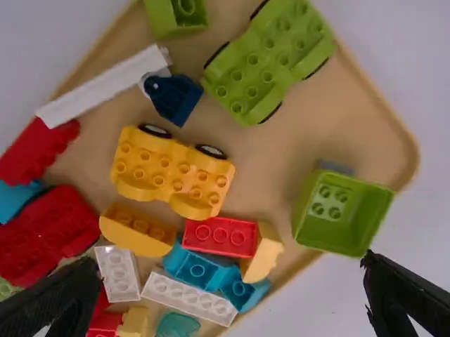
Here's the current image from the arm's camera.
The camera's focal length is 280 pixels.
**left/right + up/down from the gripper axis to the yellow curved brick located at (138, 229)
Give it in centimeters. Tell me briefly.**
Go 7.9 centimeters to the left and 7.5 centimeters down.

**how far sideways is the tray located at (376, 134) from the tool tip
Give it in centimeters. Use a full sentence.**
I need to move sideways to line up with the tray located at (376, 134), and the move is 13.0 centimeters to the right.

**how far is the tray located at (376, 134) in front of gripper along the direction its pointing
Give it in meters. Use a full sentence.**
The forward offset of the tray located at (376, 134) from the gripper's fingertips along the approach axis is 0.165 meters.

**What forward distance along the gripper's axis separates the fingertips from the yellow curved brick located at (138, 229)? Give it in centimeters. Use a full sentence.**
The fingertips would draw level with the yellow curved brick located at (138, 229) after a forward move of 11.8 centimeters.

